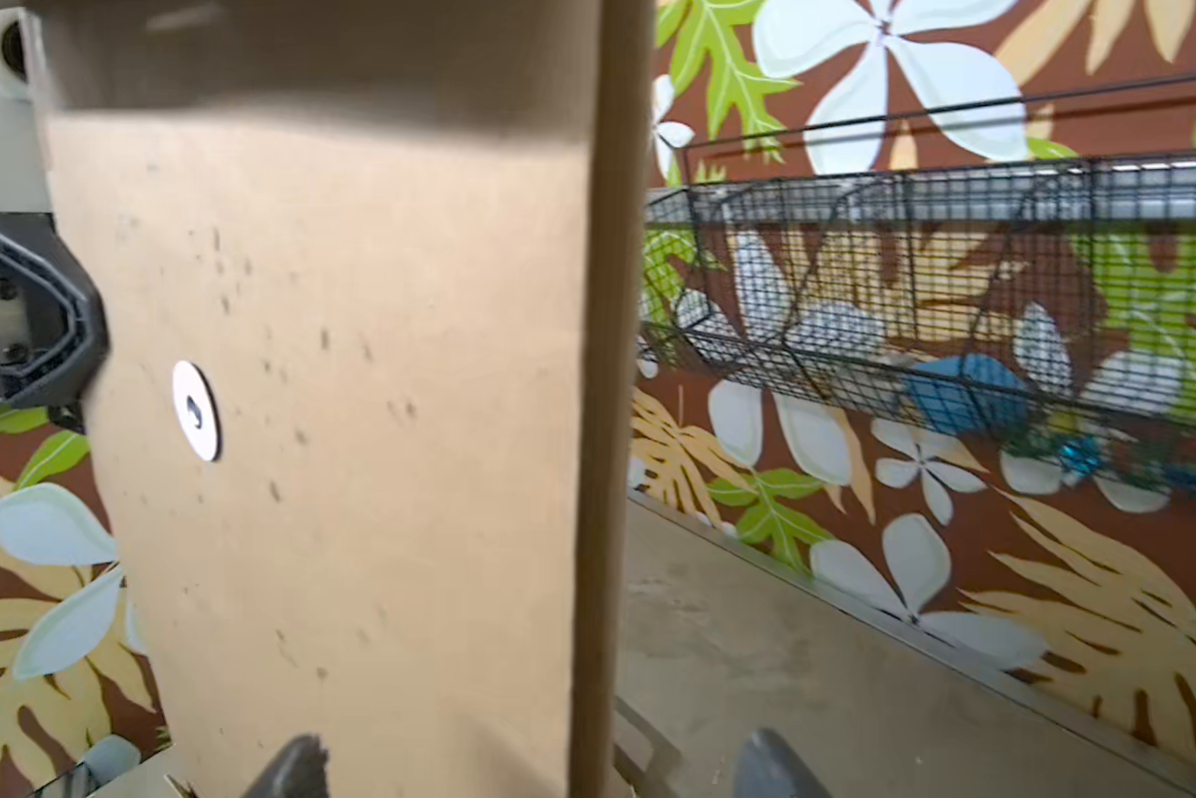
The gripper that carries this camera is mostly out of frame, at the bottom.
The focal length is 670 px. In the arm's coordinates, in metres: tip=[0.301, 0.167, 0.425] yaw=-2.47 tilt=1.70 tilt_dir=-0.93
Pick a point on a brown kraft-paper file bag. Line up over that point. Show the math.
Brown kraft-paper file bag: pixel (341, 51)
Going straight down, the gripper lands at: (534, 781)
Error right in the picture ~ -0.007 m
Error up in the picture ~ 0.028 m
Picture right, in the arm's axes = (cos(yaw), sin(yaw)) = (cos(-2.47), sin(-2.47)) = (-0.783, -0.622)
Picture up, in the arm's axes = (-sin(yaw), cos(yaw)) = (0.622, -0.783)
Move = error right * picture right + error up * picture up = -0.007 * (-0.783, -0.622) + 0.028 * (0.622, -0.783) = (0.023, -0.018) m
Target = tip + move = (0.301, 0.167) + (0.023, -0.018) = (0.324, 0.149) m
Distance to move = sqrt(0.023**2 + (-0.018)**2) = 0.029 m
Lined up before the move (within 0.02 m)? 0.029 >= 0.02, so no
